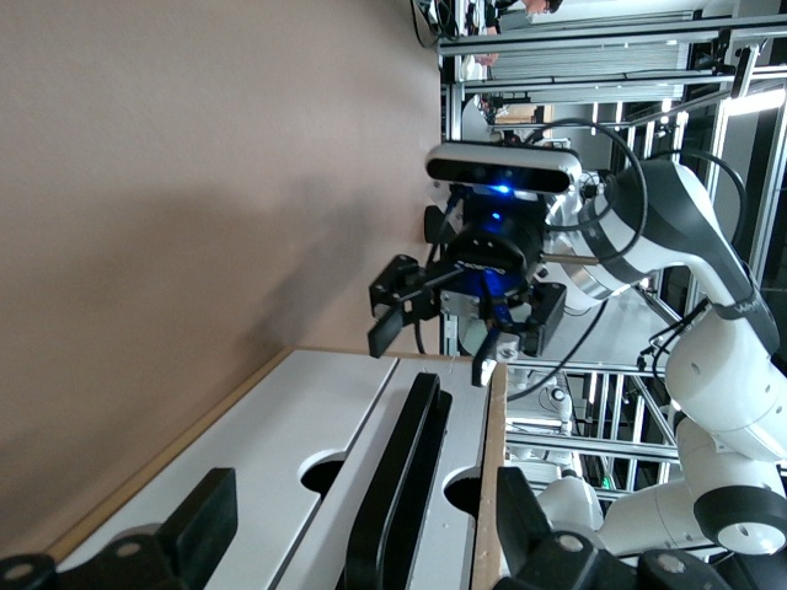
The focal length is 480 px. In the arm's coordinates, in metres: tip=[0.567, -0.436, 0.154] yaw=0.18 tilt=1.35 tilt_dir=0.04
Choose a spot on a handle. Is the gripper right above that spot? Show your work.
Handle: pixel (397, 484)
Where the gripper would land: (8, 436)
Offset right in the image ~ 0.069 m
Offset up in the image ~ -0.048 m
Image right, in the arm's axes = (cos(yaw), sin(yaw)) = (cos(0.18), sin(0.18)) = (0.984, 0.179)
Image up, in the arm's axes = (-sin(yaw), cos(yaw)) = (-0.179, 0.984)
Move = offset right * image right + offset up * image up = 0.069 * (0.984, 0.179) + (-0.048) * (-0.179, 0.984) = (0.076, -0.035) m
Goal = tip + move = (0.567, -0.436) + (0.076, -0.035) = (0.643, -0.471) m
Distance to move = sqrt(0.076**2 + (-0.035)**2) = 0.084 m
Lined up (within 0.02 m)? 0.084 >= 0.02, so no
